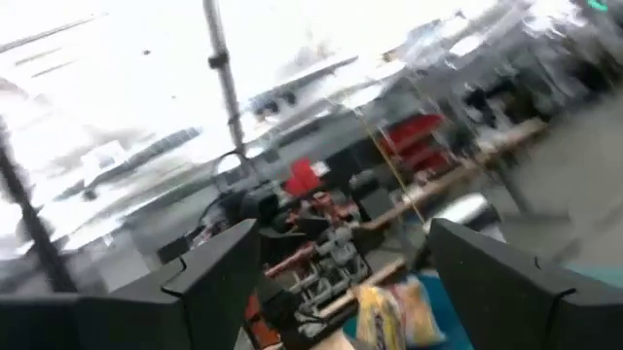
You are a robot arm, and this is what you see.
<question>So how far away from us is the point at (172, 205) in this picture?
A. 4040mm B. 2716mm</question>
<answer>A</answer>
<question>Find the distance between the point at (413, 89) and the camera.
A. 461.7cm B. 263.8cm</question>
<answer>A</answer>
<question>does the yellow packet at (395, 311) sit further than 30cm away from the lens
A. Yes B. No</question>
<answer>A</answer>
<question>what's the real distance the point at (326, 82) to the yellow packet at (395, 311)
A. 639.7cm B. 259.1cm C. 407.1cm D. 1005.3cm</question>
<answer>C</answer>
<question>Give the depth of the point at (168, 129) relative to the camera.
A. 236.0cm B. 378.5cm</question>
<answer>B</answer>
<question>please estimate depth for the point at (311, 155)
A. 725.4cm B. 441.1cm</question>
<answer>B</answer>
